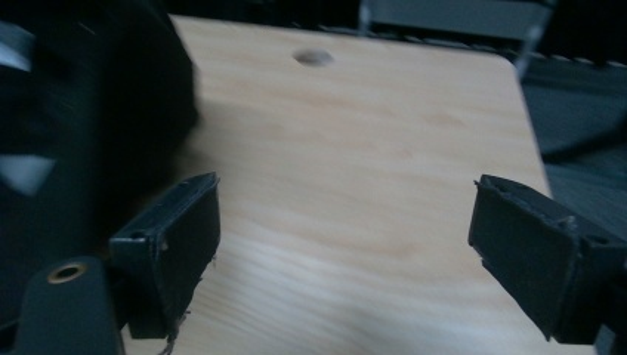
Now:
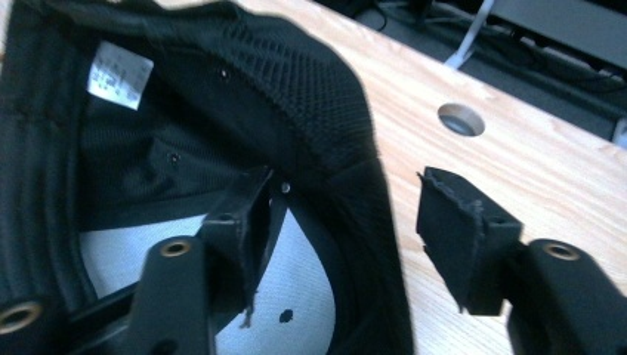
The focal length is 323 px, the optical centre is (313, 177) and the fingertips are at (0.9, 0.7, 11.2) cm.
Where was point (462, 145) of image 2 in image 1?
[316, 72]
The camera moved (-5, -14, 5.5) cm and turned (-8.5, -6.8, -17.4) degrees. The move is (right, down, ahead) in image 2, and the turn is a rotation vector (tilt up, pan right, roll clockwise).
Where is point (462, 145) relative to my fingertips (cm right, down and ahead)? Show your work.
Match in image 1: (316, 72)
Lens distortion: small
With the camera's turn undone = (316, 72) rotated by (8.5, 6.8, 17.4) degrees = (397, 27)
Shift in y = 27 - 145 = -118 px
Pixels from centre = 27 - 177 = -150 px
Depth = (focal length * move down - pixels from centre * move ahead) / shift = (323 * (-14) - (-150) * 5.5) / (-118) = (-4522 - (-825)) / (-118) = -3697 / (-118) = 31.3 cm
Right of the camera = (x - centre x) * depth / focal length = (462 - 313) * 31.3 / 323 = 14.4 cm
Down from the camera = (y - centre y) * depth / focal length = (145 - 177) * 31.3 / 323 = -3.1 cm
Offset = (right, down, depth) - fingertips = (14.4, -3.1, 31.3) - (0.9, 0.7, 11.2) = (13.5, -3.8, 20.1) cm
If I closed now, would that point be between the fingertips? no
